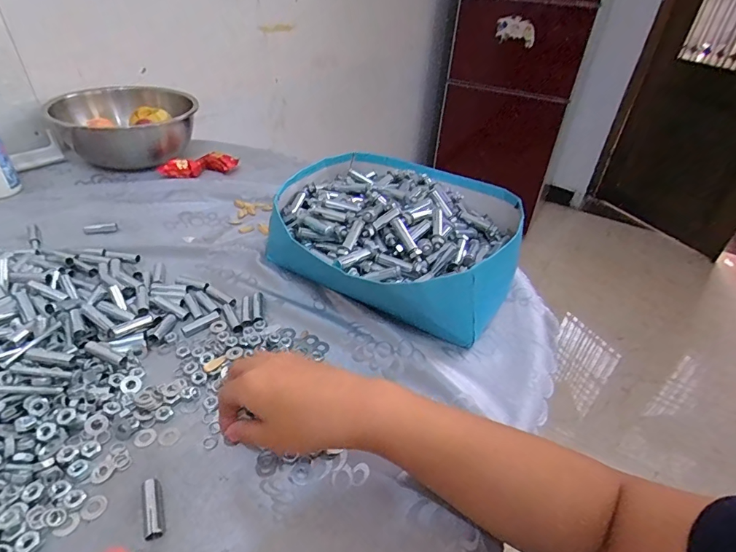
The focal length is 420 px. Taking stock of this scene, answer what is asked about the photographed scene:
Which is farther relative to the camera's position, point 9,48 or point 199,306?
point 9,48

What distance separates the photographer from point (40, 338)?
0.389m

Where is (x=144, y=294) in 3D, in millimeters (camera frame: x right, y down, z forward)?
(-241, 20, 457)

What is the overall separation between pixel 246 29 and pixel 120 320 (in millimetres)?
888

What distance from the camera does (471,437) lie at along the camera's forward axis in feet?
0.965

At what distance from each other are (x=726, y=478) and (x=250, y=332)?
4.834 feet

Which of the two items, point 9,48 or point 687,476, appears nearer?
point 9,48

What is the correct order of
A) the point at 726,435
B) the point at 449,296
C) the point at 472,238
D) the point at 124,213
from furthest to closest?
1. the point at 726,435
2. the point at 124,213
3. the point at 472,238
4. the point at 449,296

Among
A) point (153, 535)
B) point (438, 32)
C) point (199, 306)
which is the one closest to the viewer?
point (153, 535)

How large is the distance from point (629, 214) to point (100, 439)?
261.2 cm

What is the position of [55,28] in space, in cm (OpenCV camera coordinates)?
(-54.0, -42.9, 73.1)

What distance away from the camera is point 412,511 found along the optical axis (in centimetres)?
31.3

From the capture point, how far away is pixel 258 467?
0.330m

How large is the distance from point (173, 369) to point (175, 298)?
9.7cm

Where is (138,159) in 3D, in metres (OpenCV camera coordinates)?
(-0.391, -0.199, 0.719)

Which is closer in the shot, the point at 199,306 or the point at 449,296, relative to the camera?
the point at 449,296

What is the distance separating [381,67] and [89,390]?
1717mm

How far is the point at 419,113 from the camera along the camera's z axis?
189.4 cm

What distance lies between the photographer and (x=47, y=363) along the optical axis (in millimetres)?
368

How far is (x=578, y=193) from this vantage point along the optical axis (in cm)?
244.2

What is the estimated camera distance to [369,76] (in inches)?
69.70

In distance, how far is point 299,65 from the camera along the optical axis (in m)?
1.538

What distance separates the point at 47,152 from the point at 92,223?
247 mm
